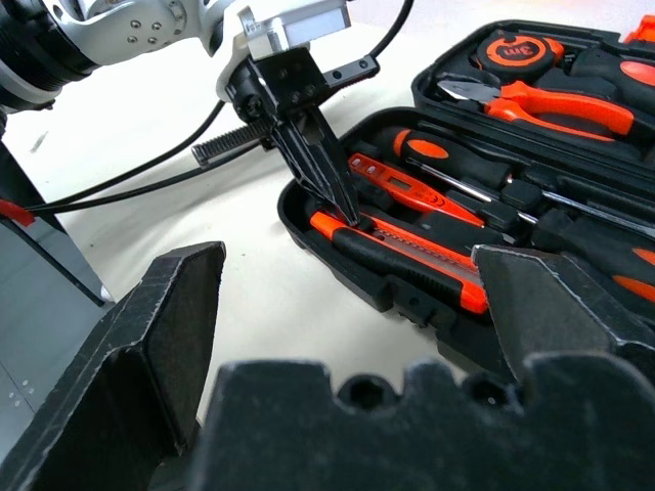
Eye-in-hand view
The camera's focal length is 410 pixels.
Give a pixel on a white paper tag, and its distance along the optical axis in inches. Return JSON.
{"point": null, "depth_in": null}

